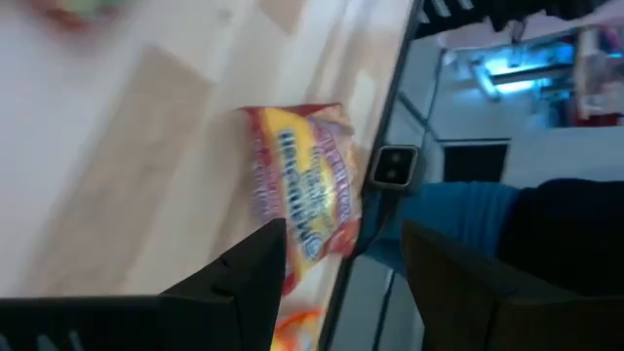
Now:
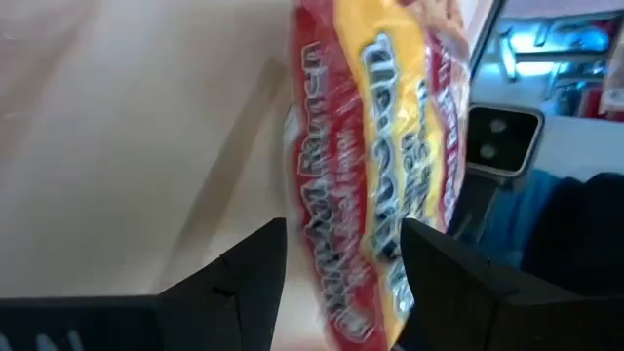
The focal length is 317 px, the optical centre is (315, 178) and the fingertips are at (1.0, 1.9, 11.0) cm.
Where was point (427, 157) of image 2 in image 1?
[323, 182]
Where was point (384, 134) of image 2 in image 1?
[291, 169]
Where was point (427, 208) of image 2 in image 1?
[327, 211]
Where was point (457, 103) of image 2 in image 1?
[346, 157]
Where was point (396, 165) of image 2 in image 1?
[301, 184]
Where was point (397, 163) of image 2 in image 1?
[301, 183]
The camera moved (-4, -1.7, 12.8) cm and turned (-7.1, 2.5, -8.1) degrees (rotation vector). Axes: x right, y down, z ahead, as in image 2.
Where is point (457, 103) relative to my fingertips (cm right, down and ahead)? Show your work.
In image 1: (346, 157)
Lens distortion: small
With the camera's turn undone = (346, 157) rotated by (7.1, -2.5, 8.1) degrees = (338, 121)
Parallax in x = 338 - 457 = -119 px
Pixels from centre = 338 - 315 = 23 px
Depth = (focal length * move right - pixels from centre * move ahead) / parallax = (317 * (-4) - 23 * 12.8) / (-119) = (-1268 - 294.4) / (-119) = -1562.4 / (-119) = 13.1 cm
Right of the camera = (x - centre x) * depth / focal length = (457 - 315) * 13.1 / 317 = 5.9 cm
Down from the camera = (y - centre y) * depth / focal length = (103 - 178) * 13.1 / 317 = -3.1 cm
Offset = (right, down, depth) - fingertips = (5.9, -3.1, 13.1) - (1.0, 1.9, 11.0) = (4.9, -5.0, 2.1) cm
Between the fingers? no
